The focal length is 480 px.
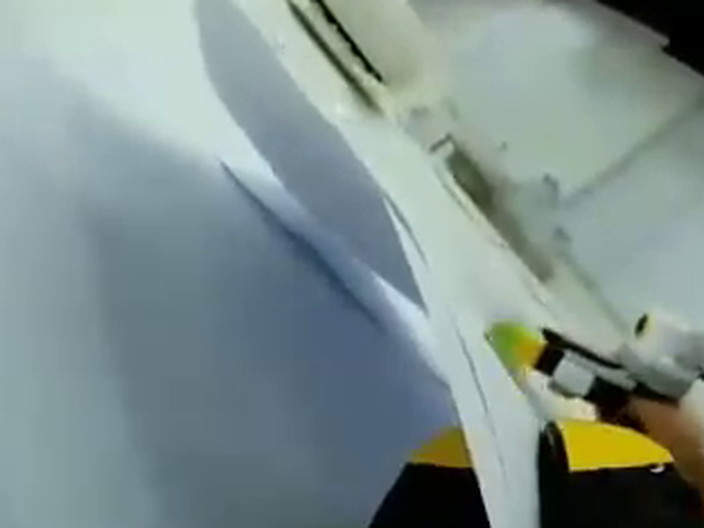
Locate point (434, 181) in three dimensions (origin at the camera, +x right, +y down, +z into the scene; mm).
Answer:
(162, -163, 924)

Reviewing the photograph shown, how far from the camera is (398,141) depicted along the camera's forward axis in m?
0.797

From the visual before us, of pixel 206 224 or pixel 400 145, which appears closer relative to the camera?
pixel 206 224

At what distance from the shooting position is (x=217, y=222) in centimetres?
17.6

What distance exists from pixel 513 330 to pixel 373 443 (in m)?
0.257

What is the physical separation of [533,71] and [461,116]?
0.747m

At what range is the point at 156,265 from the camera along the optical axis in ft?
0.437

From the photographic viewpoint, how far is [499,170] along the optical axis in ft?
9.625

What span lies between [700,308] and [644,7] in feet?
9.245

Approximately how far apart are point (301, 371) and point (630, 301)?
2.588 m

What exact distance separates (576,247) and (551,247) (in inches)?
12.12

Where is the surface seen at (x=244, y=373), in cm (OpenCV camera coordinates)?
(-3.4, 3.2, 13.8)

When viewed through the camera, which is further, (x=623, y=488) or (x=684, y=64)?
(x=684, y=64)

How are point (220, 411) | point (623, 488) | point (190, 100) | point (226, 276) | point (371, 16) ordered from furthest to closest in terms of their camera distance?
point (371, 16) > point (190, 100) > point (226, 276) > point (220, 411) > point (623, 488)

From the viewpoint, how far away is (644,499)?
0.063 metres

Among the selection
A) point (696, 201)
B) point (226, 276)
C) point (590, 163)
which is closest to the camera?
point (226, 276)

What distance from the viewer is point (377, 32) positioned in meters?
0.751

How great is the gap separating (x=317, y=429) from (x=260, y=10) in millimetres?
441

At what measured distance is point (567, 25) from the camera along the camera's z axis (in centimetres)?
366.4

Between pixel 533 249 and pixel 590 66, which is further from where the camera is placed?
pixel 590 66

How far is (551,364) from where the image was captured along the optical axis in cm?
37.3

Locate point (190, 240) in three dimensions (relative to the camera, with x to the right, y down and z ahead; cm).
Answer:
(-5.6, -0.6, 15.5)

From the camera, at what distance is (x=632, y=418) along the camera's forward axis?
349mm
